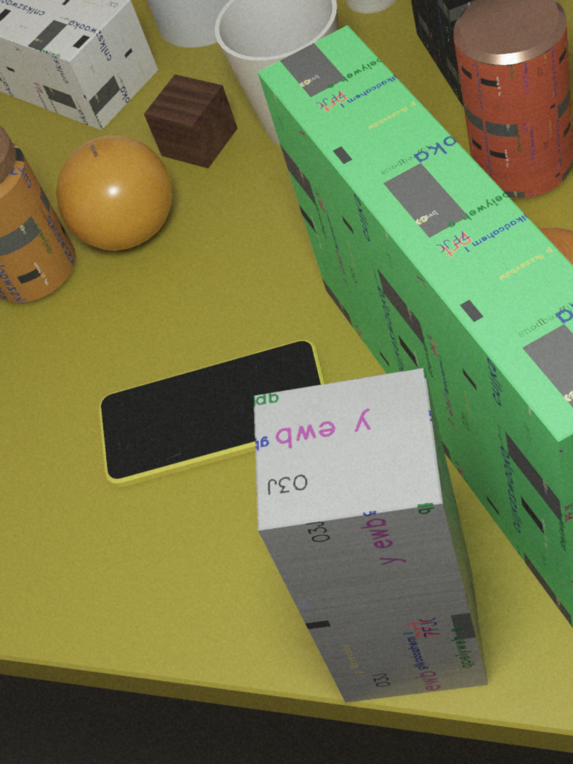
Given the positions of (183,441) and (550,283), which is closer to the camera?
(550,283)

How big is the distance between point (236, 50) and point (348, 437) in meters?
0.438

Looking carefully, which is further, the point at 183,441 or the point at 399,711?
the point at 183,441

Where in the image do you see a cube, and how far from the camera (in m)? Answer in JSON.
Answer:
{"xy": [191, 121], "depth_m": 0.869}

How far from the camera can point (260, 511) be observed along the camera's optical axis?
1.645ft

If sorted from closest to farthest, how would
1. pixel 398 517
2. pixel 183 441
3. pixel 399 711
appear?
pixel 398 517 → pixel 399 711 → pixel 183 441

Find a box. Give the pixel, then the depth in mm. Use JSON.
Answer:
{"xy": [369, 533], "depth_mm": 503}

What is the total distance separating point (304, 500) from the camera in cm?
50.0

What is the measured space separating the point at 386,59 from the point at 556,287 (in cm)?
43.7

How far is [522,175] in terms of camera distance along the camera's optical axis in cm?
79.5

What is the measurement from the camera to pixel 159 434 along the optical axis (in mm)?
764

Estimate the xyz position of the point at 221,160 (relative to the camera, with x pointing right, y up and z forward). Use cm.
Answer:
(-4.6, 15.9, 90.1)

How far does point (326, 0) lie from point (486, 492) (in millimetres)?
369

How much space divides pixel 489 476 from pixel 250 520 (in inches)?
6.04

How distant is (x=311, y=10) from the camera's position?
2.834ft

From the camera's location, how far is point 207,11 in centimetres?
95.5

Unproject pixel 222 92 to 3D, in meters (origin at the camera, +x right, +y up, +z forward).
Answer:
(-0.045, 0.205, 0.886)

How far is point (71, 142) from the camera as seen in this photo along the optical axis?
0.950 m

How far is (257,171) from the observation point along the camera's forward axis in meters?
0.887
